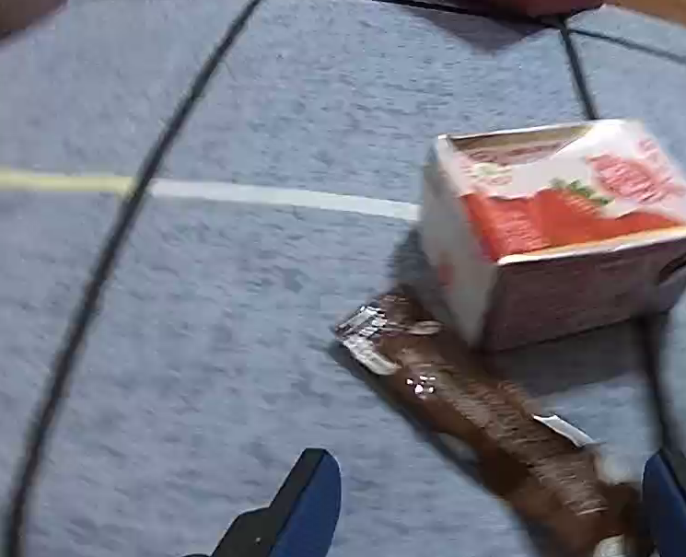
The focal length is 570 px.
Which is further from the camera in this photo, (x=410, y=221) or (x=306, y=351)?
(x=410, y=221)

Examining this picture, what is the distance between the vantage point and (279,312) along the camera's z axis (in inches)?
5.90

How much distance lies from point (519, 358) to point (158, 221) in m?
0.114

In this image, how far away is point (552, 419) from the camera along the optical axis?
12.9 cm

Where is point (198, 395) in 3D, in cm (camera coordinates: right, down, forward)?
(-3.6, 2.8, 13.5)

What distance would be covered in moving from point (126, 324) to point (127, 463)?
0.128ft

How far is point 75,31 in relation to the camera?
0.842 feet

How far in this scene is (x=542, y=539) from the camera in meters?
0.111

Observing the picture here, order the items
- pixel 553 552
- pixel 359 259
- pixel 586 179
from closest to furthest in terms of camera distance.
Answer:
pixel 553 552 → pixel 586 179 → pixel 359 259

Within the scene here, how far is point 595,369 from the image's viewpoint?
0.453ft

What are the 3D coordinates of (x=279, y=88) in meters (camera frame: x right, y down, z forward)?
(-0.028, -0.074, 0.215)

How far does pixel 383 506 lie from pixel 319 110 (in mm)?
143

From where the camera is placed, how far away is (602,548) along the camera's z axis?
0.354 ft

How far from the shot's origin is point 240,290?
0.155m

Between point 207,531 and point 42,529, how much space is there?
43 millimetres

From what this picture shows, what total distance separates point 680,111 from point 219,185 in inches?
7.97

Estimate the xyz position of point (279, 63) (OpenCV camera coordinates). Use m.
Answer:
(-0.030, -0.090, 0.228)

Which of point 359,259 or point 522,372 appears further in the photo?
point 359,259

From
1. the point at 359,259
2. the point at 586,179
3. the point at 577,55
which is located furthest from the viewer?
the point at 577,55

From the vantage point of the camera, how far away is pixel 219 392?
13.6 cm

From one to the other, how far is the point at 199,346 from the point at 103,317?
0.103ft

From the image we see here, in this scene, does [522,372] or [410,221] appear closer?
[522,372]

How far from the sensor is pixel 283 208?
0.174 m
